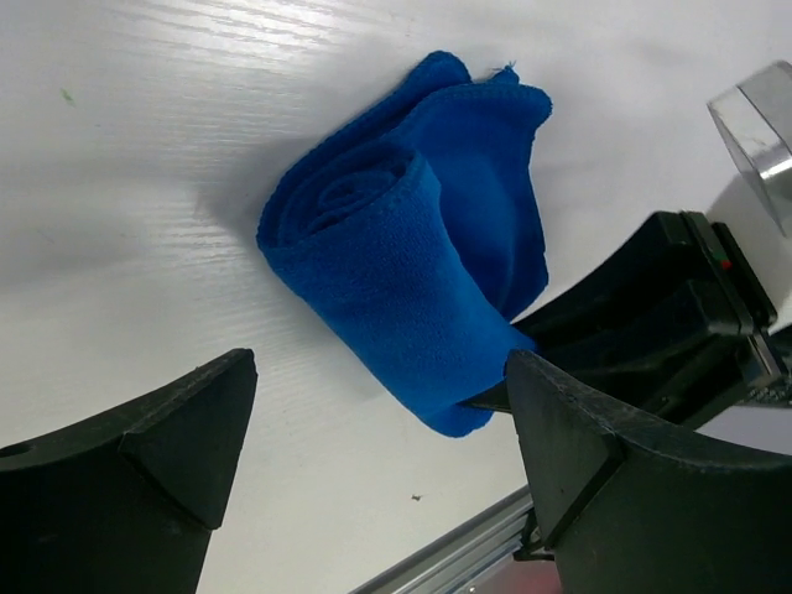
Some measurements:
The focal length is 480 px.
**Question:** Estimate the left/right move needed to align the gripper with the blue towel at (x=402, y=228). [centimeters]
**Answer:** 0.9 cm to the right.

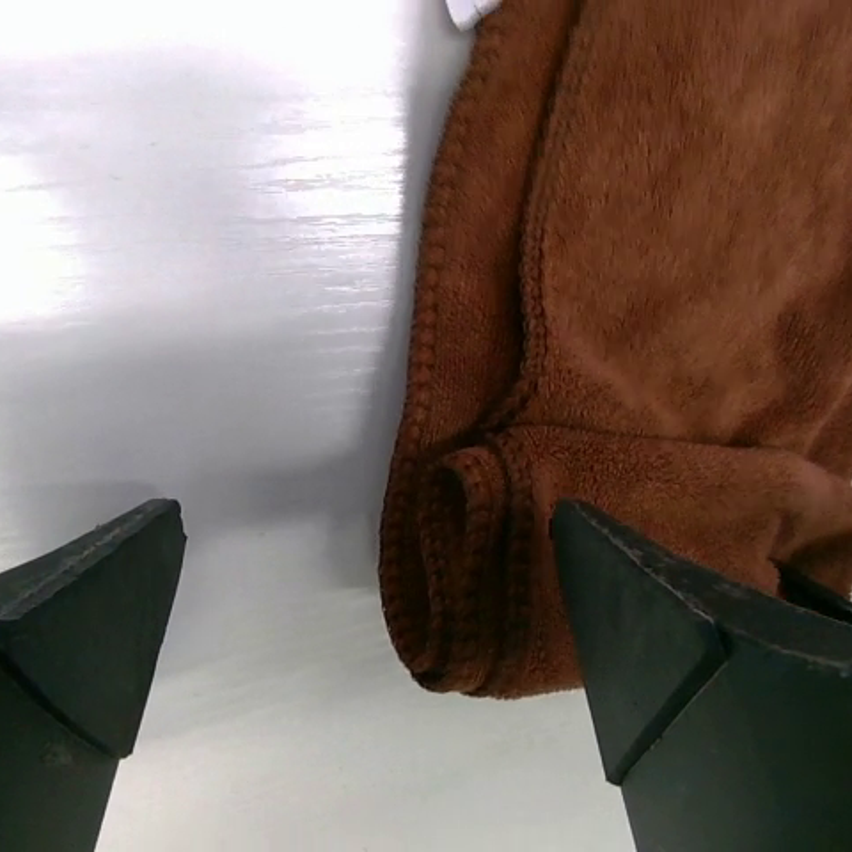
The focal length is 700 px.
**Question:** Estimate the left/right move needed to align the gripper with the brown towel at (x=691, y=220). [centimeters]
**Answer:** 7.9 cm to the right.

